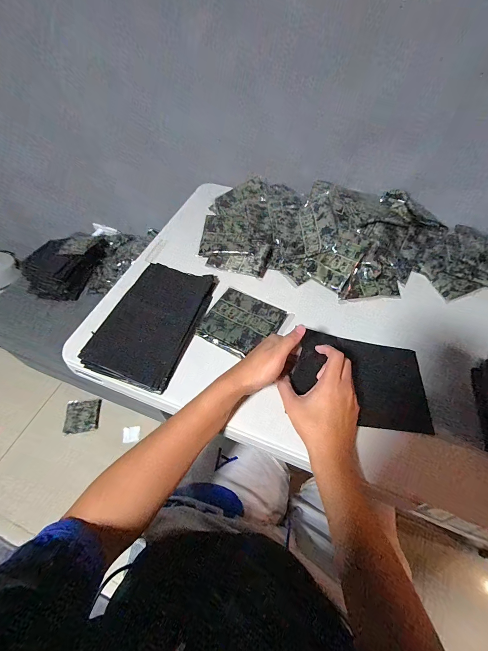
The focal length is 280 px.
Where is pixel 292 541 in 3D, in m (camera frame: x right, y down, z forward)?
(0.079, 0.354, 0.462)

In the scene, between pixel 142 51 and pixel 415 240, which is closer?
pixel 415 240

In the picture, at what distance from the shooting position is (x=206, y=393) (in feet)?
1.287

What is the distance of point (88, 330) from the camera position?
0.511 m

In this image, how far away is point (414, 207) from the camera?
58.5cm

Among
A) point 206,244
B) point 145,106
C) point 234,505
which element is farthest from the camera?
point 145,106

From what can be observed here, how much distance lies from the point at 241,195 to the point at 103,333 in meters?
0.449

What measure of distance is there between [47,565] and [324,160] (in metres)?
0.817

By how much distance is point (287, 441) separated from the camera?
0.421m

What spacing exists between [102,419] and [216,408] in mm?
985

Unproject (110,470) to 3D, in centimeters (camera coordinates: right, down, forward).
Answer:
(-17.4, 18.7, 36.5)

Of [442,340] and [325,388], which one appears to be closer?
[325,388]

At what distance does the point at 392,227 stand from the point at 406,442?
0.419 m

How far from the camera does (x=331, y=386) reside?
0.381 m

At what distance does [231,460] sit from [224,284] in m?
0.345

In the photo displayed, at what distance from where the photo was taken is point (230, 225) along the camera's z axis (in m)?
0.633

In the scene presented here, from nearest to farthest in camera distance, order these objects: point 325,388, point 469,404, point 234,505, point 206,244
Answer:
1. point 325,388
2. point 469,404
3. point 234,505
4. point 206,244

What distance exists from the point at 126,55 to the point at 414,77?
667 mm

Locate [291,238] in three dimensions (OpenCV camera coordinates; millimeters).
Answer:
(98, -177, 577)

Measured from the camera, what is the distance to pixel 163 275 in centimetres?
57.9

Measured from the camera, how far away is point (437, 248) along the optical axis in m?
0.598

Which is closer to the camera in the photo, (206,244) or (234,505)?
(234,505)

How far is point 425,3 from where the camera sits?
0.463m
